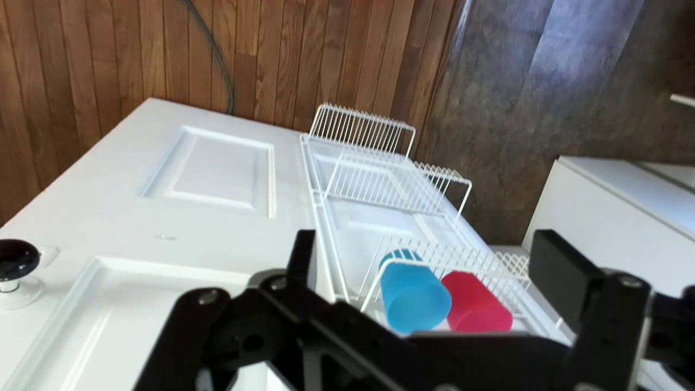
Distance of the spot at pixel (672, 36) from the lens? About 123.6 cm.
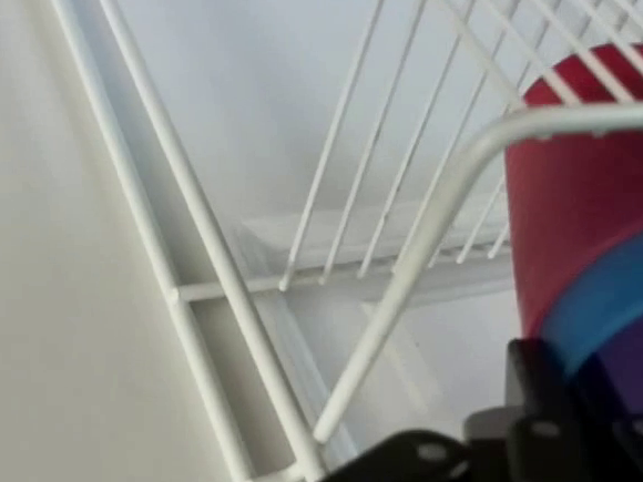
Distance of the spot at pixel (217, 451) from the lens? About 21.2 cm.
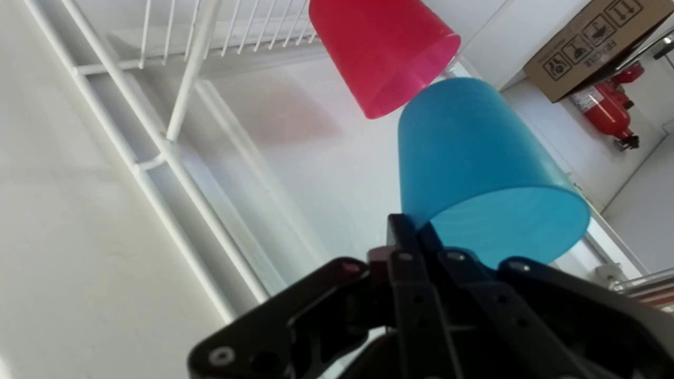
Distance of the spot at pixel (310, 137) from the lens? About 27.2 cm.
